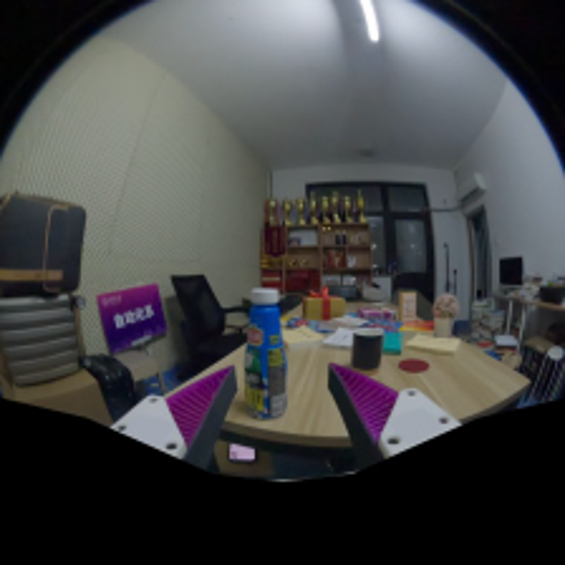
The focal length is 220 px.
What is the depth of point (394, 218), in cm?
338.4
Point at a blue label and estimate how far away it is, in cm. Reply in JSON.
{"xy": [263, 354], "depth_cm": 32.2}
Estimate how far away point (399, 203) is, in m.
3.34
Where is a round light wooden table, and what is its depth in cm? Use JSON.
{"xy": [316, 392], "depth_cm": 41.5}
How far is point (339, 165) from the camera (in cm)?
353.3
